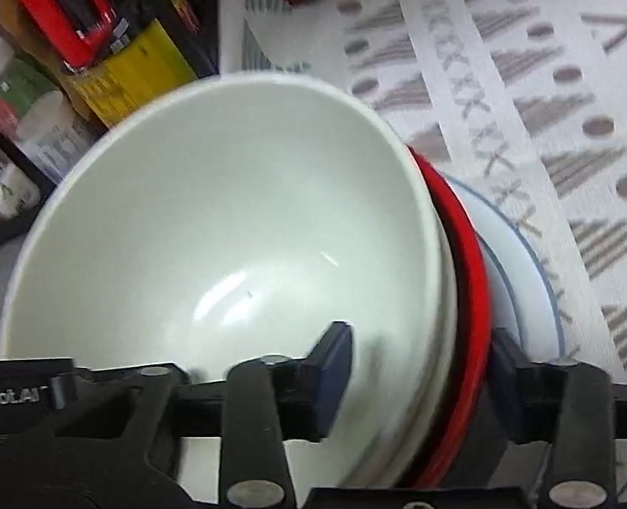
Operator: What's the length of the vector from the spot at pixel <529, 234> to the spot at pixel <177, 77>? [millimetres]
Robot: 229mm
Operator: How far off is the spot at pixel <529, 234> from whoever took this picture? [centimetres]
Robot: 24.0cm.
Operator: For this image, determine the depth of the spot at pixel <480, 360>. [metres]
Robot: I'd say 0.111m.
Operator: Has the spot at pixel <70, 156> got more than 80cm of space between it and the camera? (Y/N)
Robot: N
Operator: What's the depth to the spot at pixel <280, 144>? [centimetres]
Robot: Its depth is about 16.3cm.
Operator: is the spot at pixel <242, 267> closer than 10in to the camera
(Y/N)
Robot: Y
